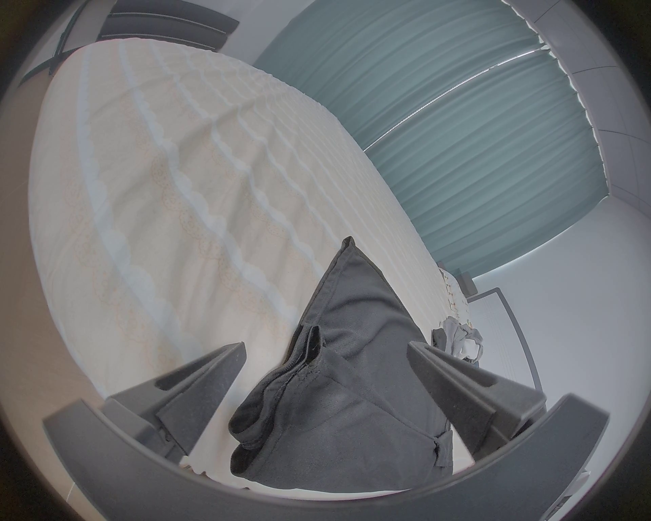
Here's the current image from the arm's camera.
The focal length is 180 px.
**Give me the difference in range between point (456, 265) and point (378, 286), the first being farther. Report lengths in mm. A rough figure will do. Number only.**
1315

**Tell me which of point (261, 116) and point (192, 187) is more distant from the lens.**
point (261, 116)

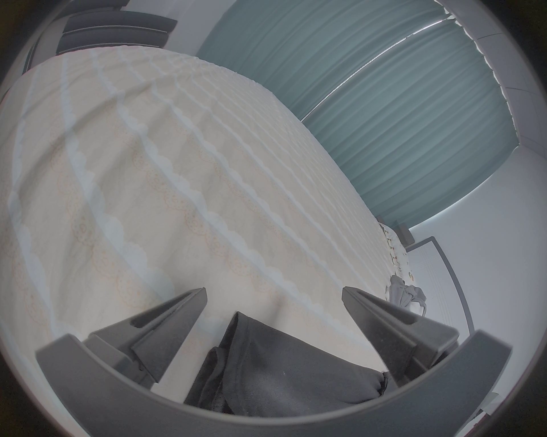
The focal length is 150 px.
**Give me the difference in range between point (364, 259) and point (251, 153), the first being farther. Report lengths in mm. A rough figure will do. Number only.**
164

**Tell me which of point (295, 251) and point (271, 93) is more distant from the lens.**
point (271, 93)

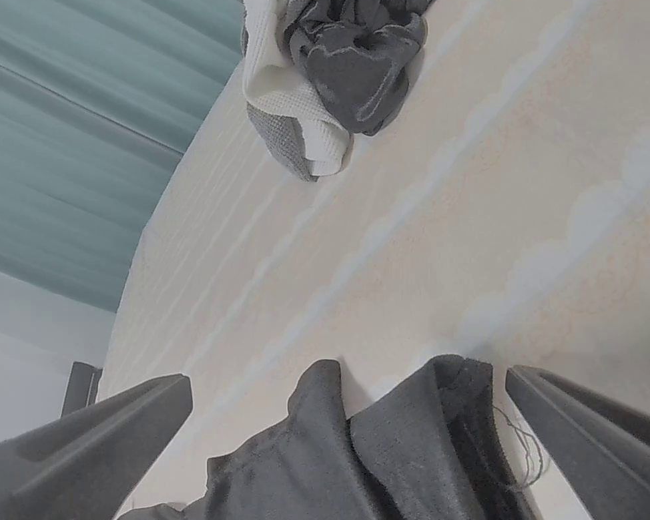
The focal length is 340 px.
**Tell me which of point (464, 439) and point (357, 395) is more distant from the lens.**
point (357, 395)

